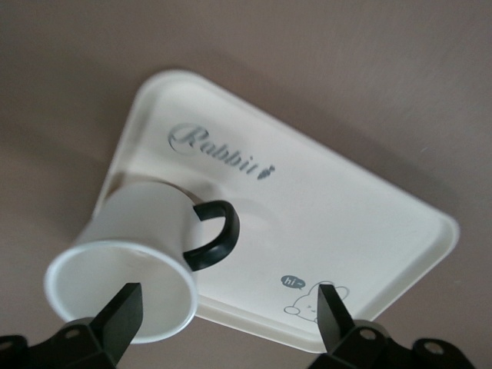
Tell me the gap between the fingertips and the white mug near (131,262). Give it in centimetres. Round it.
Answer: About 13 cm
